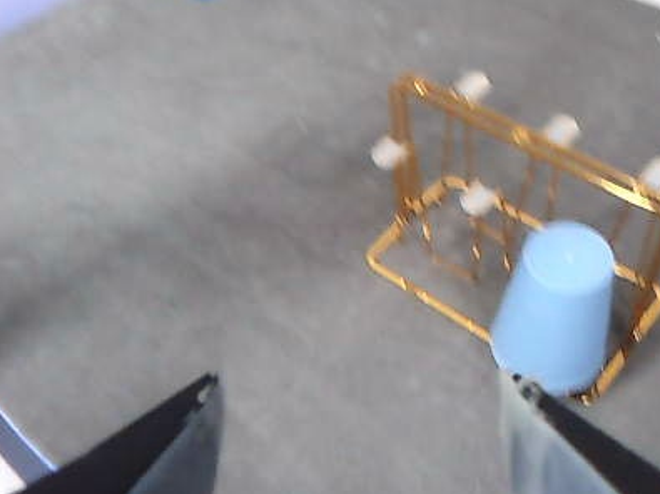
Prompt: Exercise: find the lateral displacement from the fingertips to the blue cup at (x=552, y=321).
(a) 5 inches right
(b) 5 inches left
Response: a

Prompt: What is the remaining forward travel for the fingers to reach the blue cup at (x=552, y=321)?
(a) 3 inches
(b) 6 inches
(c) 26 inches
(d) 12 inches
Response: d

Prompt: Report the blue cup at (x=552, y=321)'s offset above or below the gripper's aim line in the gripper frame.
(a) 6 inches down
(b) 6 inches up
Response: a

